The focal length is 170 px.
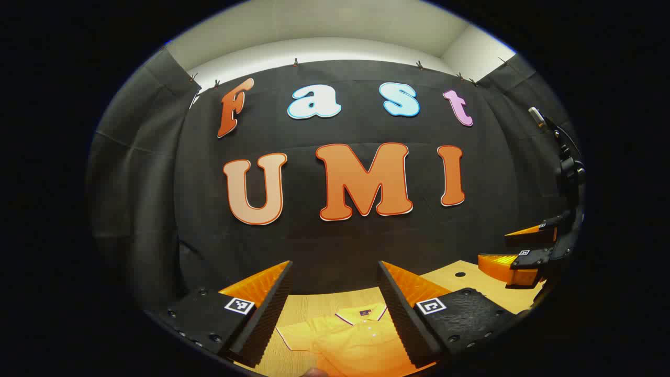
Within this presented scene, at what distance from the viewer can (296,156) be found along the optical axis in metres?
0.646

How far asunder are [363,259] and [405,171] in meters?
0.462

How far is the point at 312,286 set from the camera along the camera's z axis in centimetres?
64.1

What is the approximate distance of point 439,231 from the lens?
667 millimetres

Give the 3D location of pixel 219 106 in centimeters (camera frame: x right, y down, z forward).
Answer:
(-63.8, -53.9, 63.7)

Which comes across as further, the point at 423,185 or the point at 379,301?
the point at 423,185

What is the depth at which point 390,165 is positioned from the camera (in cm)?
65.8

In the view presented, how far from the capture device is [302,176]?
0.645 meters

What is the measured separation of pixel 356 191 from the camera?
65.0 cm

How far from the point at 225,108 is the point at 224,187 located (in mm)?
482

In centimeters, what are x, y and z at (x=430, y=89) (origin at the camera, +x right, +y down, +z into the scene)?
(55.7, -68.6, 68.4)

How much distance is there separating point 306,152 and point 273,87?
47.1cm

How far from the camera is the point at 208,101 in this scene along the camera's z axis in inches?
24.93

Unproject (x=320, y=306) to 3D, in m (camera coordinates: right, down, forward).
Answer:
(-0.060, 0.516, 0.523)

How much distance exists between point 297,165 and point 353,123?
1.038 feet

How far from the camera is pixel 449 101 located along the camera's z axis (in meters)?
0.688

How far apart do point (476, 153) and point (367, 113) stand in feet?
2.251

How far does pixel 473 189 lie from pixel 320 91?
975mm

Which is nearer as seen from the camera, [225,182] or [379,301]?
[379,301]

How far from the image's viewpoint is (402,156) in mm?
661

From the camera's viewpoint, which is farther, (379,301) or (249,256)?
(249,256)
